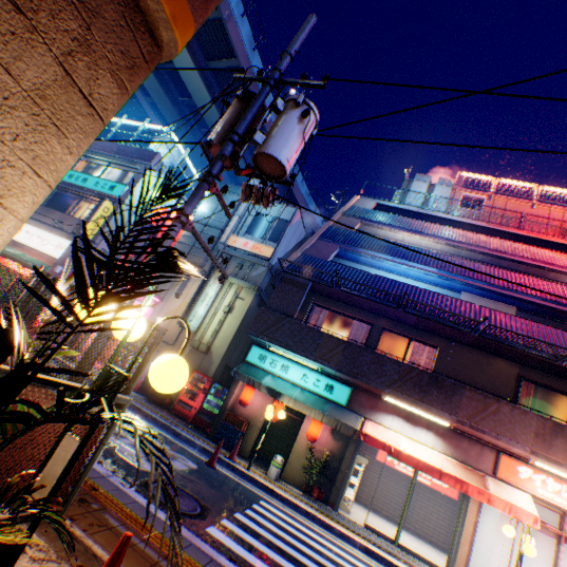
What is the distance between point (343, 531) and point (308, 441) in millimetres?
3538

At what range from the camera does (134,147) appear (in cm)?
2201

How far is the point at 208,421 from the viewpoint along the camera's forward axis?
14.3 meters

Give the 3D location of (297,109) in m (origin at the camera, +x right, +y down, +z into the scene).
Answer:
(0.27, -3.56, 6.92)

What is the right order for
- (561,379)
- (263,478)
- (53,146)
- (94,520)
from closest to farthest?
(53,146) → (94,520) → (263,478) → (561,379)

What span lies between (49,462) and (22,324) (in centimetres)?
125

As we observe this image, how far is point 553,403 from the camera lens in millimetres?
12415

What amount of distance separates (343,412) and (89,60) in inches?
486

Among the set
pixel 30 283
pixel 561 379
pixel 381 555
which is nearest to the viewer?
pixel 30 283

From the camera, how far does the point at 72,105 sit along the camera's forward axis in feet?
9.17

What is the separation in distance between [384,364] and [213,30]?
27754mm

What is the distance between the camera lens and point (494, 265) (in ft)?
60.4

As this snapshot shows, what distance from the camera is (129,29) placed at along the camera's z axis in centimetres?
304

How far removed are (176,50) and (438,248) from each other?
18.5 m

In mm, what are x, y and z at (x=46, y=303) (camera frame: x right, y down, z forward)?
(-1101, 93, 1523)

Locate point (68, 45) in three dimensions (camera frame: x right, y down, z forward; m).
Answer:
(-1.73, -1.91, 2.63)

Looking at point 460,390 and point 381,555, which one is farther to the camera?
point 460,390

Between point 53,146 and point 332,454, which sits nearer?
point 53,146

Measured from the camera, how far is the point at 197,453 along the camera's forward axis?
10.8 m

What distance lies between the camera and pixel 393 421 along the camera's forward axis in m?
12.3

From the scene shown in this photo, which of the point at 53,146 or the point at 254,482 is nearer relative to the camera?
the point at 53,146

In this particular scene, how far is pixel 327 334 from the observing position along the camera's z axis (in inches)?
510

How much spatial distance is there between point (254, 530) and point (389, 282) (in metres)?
10.4
